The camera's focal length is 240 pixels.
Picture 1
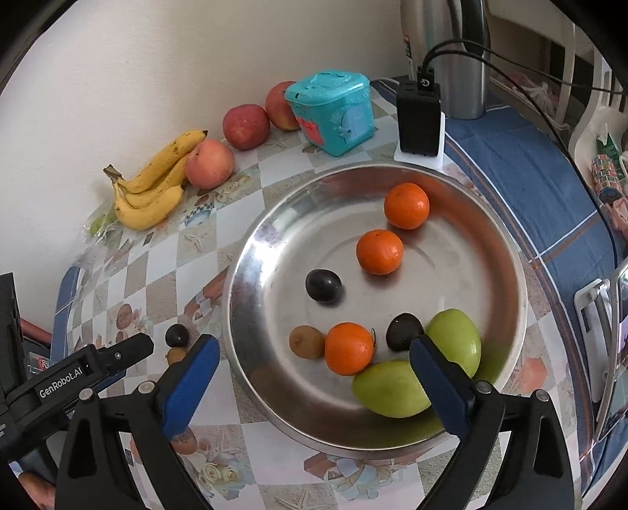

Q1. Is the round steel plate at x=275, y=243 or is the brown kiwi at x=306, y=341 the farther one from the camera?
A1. The round steel plate

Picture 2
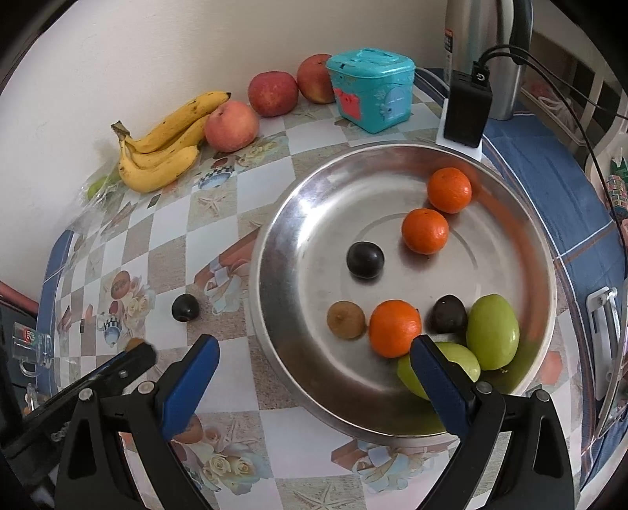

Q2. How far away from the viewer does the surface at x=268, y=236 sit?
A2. About 0.179 metres

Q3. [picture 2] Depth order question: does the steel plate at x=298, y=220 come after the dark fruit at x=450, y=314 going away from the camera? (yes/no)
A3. Yes

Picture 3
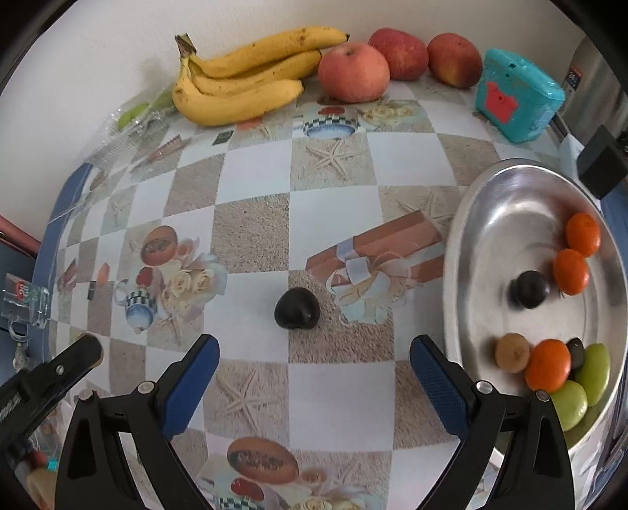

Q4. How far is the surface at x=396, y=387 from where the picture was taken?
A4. About 0.129 metres

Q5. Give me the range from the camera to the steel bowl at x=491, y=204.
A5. About 0.132 metres

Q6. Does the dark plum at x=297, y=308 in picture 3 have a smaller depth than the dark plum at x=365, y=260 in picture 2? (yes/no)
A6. Yes

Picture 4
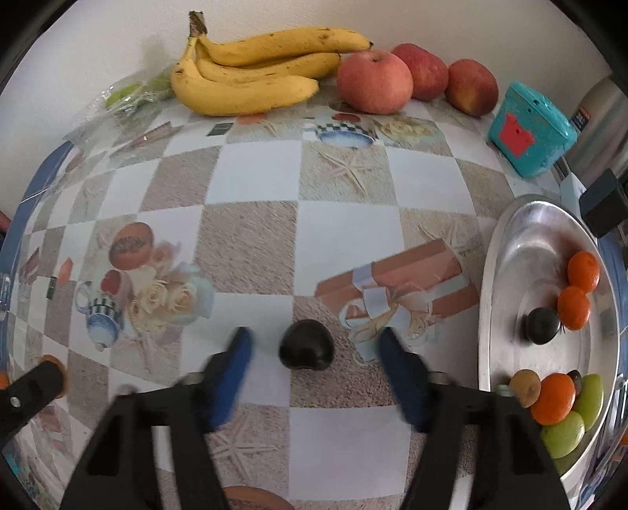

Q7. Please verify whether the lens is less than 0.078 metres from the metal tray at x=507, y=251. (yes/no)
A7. No

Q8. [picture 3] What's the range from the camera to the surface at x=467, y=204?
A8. About 0.120 metres

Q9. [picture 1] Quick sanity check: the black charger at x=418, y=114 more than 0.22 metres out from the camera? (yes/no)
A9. No

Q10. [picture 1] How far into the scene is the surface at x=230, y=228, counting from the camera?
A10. About 0.266 metres

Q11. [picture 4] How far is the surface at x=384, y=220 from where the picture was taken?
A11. About 0.147 metres

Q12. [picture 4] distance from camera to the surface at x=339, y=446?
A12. About 0.103 metres

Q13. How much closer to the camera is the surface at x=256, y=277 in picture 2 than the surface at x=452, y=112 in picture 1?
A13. 0.071 metres

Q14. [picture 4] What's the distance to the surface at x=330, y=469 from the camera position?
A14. About 0.097 metres

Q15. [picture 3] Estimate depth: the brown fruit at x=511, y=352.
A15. About 0.100 metres

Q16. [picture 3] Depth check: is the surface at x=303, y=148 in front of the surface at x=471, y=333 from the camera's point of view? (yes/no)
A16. No

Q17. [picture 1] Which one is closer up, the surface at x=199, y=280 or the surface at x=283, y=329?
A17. The surface at x=283, y=329

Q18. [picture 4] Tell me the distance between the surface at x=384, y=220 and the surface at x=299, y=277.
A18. About 0.064 metres

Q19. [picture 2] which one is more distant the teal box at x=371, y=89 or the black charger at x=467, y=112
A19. The teal box

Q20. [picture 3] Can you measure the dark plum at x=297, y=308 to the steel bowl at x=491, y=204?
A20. About 0.152 metres

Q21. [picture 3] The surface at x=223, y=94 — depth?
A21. About 0.212 metres

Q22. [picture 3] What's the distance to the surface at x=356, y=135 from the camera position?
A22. About 0.186 metres

